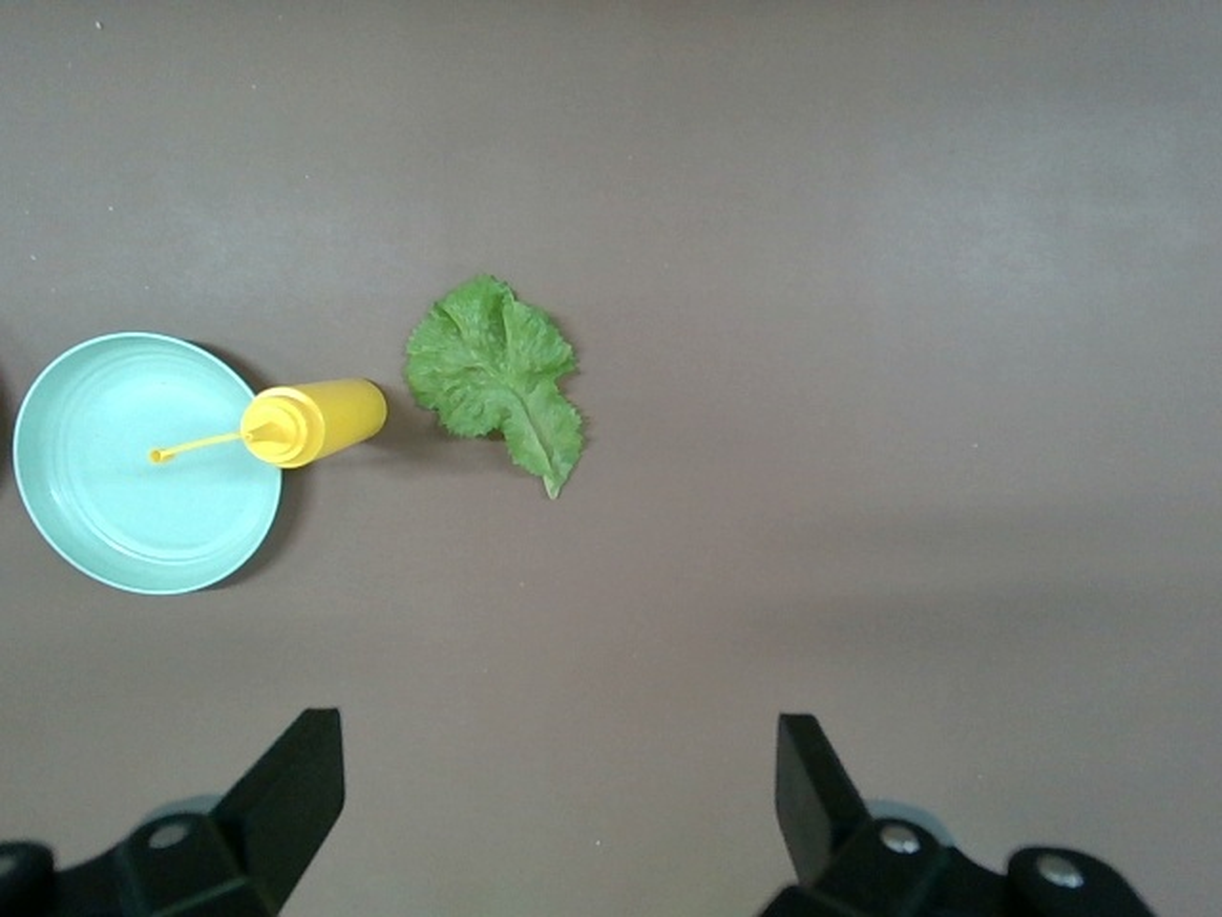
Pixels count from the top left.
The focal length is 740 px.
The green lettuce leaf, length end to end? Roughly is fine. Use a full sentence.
The object referred to as the green lettuce leaf is roughly 0.15 meters long.
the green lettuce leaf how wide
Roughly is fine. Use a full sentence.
The span of the green lettuce leaf from edge to edge is 0.10 meters.
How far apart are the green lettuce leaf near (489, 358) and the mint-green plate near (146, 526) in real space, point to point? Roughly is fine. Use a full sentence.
In the real scene, the green lettuce leaf near (489, 358) and the mint-green plate near (146, 526) are separated by 0.30 meters, point to point.
